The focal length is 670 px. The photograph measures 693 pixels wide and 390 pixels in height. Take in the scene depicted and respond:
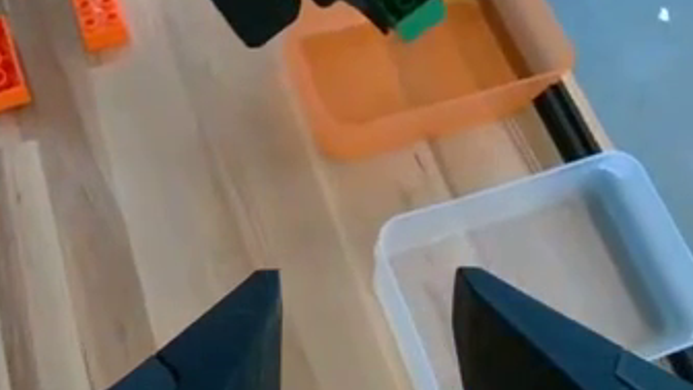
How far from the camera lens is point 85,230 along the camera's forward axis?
0.430m

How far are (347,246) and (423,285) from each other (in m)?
0.058

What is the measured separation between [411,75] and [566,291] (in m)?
0.195

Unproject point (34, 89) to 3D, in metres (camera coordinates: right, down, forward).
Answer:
(-0.224, -0.075, 0.463)

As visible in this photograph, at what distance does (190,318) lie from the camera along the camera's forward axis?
0.421 metres

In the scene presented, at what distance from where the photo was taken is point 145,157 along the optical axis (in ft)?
1.499

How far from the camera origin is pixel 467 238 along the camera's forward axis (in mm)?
470

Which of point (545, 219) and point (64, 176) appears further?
point (545, 219)

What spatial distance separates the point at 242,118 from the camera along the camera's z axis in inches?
18.92

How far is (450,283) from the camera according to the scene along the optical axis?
0.457 m

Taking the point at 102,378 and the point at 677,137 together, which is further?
the point at 677,137

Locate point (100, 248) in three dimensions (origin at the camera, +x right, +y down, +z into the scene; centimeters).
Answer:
(-16.1, 3.5, 42.8)

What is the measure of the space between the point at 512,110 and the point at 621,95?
1.250 m

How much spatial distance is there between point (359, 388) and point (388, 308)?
0.177 feet

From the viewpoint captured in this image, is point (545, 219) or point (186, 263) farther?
point (545, 219)

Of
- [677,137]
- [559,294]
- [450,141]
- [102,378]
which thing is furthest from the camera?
[677,137]

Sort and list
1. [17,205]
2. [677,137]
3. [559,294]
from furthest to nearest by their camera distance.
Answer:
[677,137], [559,294], [17,205]

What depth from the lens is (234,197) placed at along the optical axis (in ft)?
1.499

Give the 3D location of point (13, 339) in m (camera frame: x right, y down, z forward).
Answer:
(-0.204, 0.088, 0.397)

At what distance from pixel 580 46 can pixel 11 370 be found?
61.80 inches

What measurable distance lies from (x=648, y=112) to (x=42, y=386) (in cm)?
155.4

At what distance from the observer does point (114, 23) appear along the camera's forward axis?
0.470 metres

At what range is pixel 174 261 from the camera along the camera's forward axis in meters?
0.433
